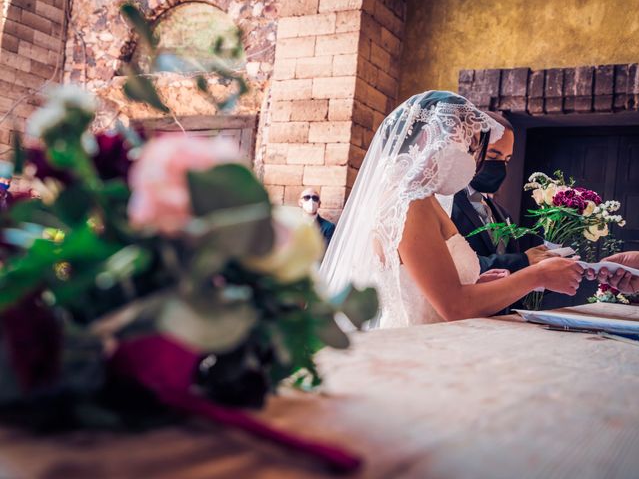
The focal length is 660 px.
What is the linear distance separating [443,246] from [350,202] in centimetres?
68

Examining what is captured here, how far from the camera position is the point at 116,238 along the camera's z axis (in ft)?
1.62

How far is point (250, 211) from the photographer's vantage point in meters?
0.43

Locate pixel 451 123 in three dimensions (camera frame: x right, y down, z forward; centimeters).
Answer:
(45, -40, 228)

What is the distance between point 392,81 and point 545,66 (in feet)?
4.57

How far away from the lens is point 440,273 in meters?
2.05

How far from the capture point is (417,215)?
6.98ft

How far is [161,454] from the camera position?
442 millimetres

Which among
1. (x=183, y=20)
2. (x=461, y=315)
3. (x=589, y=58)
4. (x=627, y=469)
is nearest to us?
(x=627, y=469)

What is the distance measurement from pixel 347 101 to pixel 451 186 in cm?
370

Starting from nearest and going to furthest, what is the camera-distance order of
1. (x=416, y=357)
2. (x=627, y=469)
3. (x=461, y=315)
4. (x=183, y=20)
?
(x=627, y=469) < (x=416, y=357) < (x=461, y=315) < (x=183, y=20)

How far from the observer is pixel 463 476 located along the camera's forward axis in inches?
19.6

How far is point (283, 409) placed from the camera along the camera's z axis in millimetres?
613

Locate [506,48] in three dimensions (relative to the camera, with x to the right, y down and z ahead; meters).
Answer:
(1.70, -1.73, 6.02)

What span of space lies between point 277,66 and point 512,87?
2.13m

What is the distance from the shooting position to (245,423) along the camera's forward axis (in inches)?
19.7

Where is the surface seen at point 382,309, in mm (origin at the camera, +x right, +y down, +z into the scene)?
(218, 242, 2299)

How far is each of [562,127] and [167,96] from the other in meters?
4.02

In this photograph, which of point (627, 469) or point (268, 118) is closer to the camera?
point (627, 469)

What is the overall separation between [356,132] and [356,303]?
17.5 ft

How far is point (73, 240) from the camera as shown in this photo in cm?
46

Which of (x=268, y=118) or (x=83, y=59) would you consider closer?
(x=268, y=118)
